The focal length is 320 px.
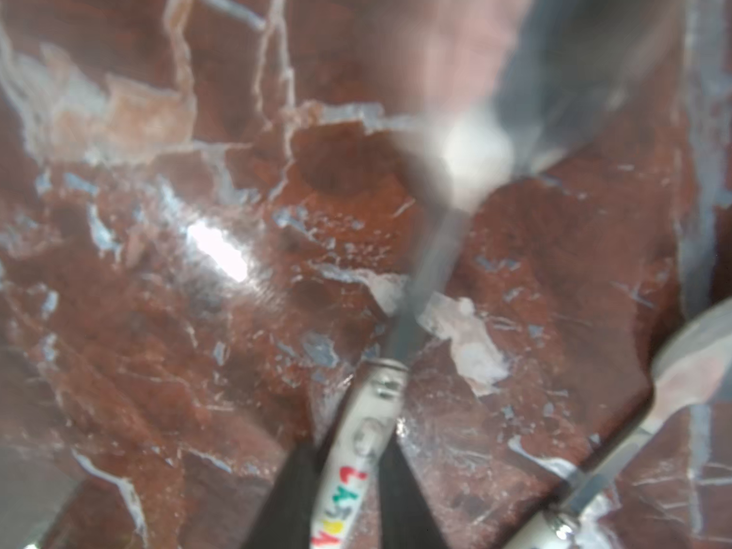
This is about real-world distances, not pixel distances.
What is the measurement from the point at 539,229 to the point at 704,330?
0.041 meters

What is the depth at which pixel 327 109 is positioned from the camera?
62mm

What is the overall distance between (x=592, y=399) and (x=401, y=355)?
0.175ft

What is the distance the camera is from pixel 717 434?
0.097 meters

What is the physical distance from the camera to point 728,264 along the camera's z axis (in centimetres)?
7.8

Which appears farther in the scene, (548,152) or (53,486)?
(53,486)

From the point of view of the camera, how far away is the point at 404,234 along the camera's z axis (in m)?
0.072

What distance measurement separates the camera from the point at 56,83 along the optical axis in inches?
2.26

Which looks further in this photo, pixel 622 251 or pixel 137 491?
pixel 137 491

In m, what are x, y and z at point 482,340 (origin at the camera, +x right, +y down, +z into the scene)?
(0.028, 0.015, 0.082)

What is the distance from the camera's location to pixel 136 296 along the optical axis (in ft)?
0.242

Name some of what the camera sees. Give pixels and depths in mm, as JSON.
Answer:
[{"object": "spoon", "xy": [372, 417], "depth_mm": 84}]

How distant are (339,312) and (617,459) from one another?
0.088 m

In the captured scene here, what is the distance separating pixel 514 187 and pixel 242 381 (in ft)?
0.257

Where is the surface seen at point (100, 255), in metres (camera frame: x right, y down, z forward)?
(-0.061, -0.004, 0.070)

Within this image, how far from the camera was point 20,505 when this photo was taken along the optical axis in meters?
0.098

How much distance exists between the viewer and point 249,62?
58 millimetres
